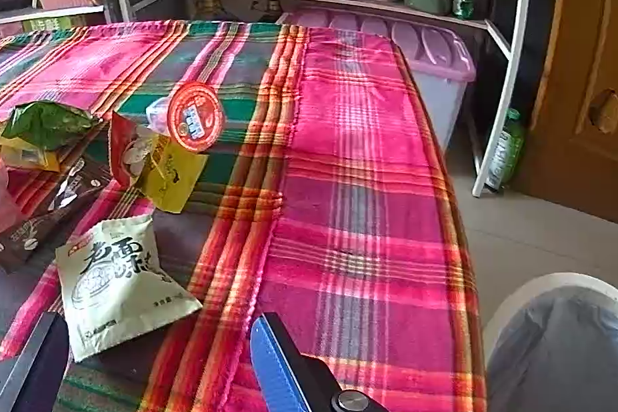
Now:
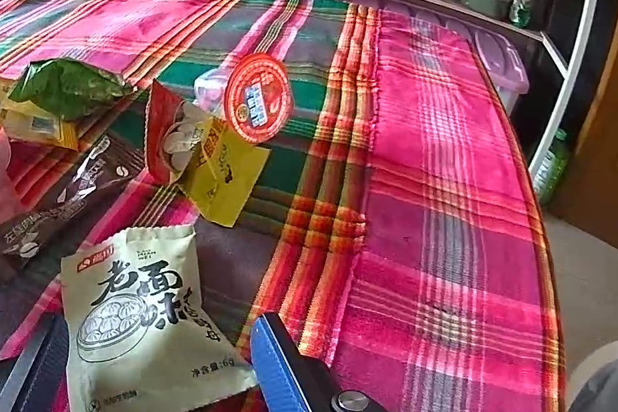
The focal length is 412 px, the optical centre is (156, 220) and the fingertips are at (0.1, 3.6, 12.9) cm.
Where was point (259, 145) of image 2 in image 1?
[200, 153]
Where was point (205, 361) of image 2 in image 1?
[162, 296]
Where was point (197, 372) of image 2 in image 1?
[157, 303]
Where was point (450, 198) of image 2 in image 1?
[357, 172]
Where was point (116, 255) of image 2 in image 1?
[95, 239]
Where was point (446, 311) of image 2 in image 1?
[352, 253]
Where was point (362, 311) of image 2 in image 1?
[280, 258]
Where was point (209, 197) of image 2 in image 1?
[161, 193]
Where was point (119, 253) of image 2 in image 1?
[97, 237]
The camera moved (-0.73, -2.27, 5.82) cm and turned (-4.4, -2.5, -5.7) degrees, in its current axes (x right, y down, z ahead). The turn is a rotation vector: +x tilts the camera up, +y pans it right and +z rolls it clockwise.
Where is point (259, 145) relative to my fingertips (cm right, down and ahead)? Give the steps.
In image 1: (200, 153)
Lens distortion: too large to triangulate
Estimated depth ~ 20.3 cm
Right of the camera ~ 5.3 cm
Down from the camera ~ -3.8 cm
From the fingertips = (right, down, depth) - fingertips = (5.3, -3.8, 20.3) - (0.1, 3.6, 12.9) = (5.2, -7.4, 7.4) cm
Between the fingers? no
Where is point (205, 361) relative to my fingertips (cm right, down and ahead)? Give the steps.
In image 1: (162, 296)
Lens distortion: small
Corrected for the turn = (162, 296) rotated by (4.4, 2.5, 5.7) degrees = (174, 265)
Disparity in y = 265 - 361 = -96 px
Pixels from centre = 265 - 220 = 45 px
Depth = (focal length * move down - pixels from centre * move ahead) / disparity = (412 * (-2.27) - 45 * 5.82) / (-96) = (-935.24 - 261.9) / (-96) = -1197.14 / (-96) = 12.5 cm
Right of the camera ~ 1.6 cm
Down from the camera ~ 4.5 cm
From the fingertips = (right, down, depth) - fingertips = (1.6, 4.5, 12.5) - (0.1, 3.6, 12.9) = (1.5, 0.9, -0.4) cm
Between the fingers? yes
